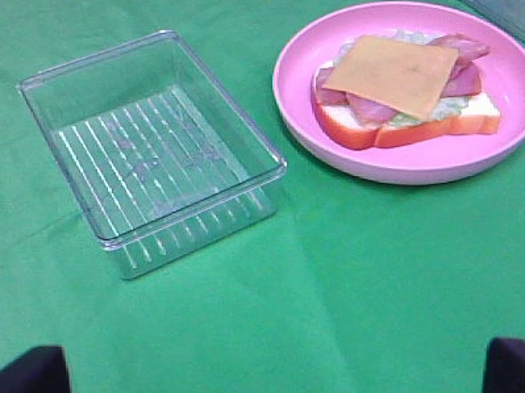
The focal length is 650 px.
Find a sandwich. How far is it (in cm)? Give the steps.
Location: (405, 88)
Edges: (312, 101), (480, 77)
Apparent span = √((480 − 312)² + (101 − 77)²) = 170 px
True span ≈ 13.3 cm
Depth = focal length × true span ÷ apparent span = 650 × 13.3 ÷ 170 = 50.9 cm
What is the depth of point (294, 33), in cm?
61.4
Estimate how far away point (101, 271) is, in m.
0.44
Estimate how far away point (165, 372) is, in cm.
39.0
